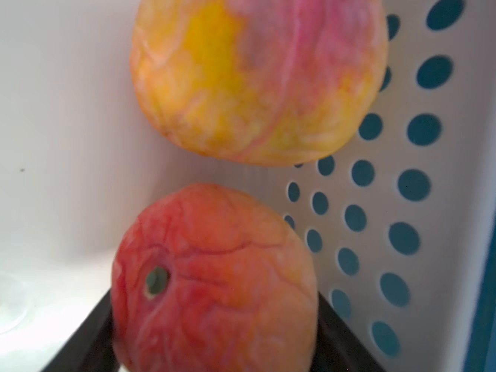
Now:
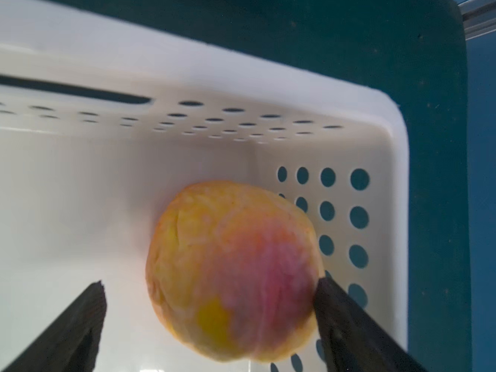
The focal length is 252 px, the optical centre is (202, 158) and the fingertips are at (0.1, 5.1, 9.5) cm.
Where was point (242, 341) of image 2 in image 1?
[256, 78]
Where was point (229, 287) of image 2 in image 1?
out of view
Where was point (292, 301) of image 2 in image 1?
[339, 38]
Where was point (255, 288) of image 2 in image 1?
out of view
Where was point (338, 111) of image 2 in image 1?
out of view
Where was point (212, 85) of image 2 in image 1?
out of view
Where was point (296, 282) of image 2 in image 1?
[349, 9]
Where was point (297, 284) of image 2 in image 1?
[350, 14]
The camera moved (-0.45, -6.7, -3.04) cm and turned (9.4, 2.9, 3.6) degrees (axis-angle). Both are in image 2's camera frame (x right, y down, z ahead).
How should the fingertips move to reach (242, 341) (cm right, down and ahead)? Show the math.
Same point in image 1: (256, 78)
Lens distortion: small
Corrected for the turn = (256, 78) rotated by (-9.4, -2.9, -3.6) degrees = (237, 119)
Shift in y = 119 - 341 = -222 px
Pixels from centre = 119 - 158 = -39 px
Depth = (focal length * move down - pixels from centre * move ahead) / shift = (252 * (-6.7) - (-39) * (-3.04)) / (-222) = (-1688.4 - 118.56) / (-222) = -1806.96 / (-222) = 8.1 cm
Right of the camera ≈ 1.3 cm
Down from the camera ≈ 5.5 cm
Offset = (right, down, depth) - fingertips = (1.3, 5.5, 8.1) - (0.1, 5.1, 9.5) = (1.2, 0.4, -1.4) cm
Between the fingers? yes
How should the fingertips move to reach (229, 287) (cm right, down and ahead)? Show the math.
Same point in image 1: out of view, so can't triangulate
Estimated depth ≈ 9.0 cm
Right of the camera ≈ 1.0 cm
Down from the camera ≈ 4.3 cm
Offset = (right, down, depth) - fingertips = (1.0, 4.3, 9.0) - (0.1, 5.1, 9.5) = (0.9, -0.8, -0.5) cm
Between the fingers? yes
